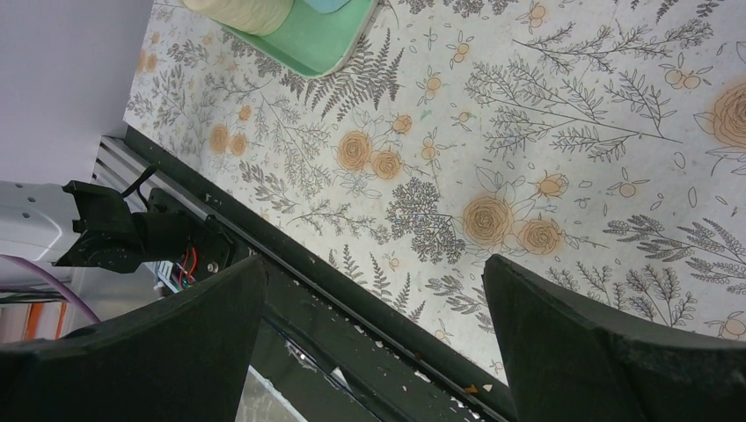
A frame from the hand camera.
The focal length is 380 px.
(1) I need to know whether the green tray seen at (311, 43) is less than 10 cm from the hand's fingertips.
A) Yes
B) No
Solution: B) No
